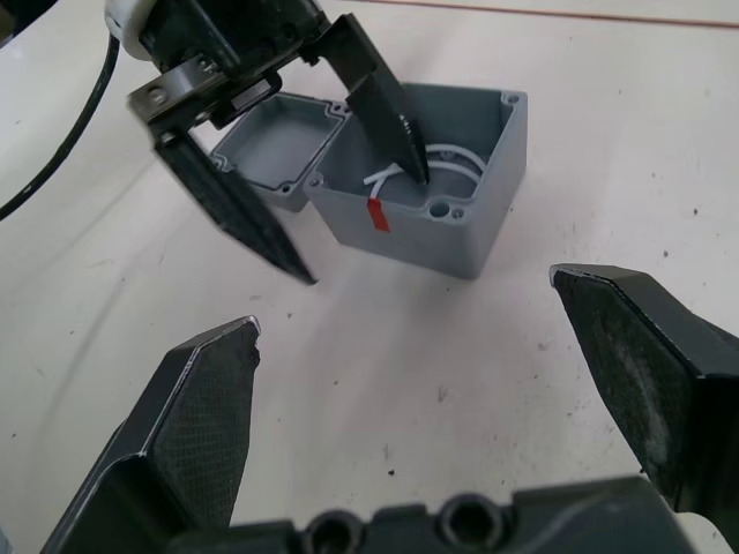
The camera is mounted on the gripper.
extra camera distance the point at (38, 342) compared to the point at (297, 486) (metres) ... 0.06
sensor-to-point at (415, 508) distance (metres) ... 0.06
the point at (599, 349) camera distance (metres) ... 0.09
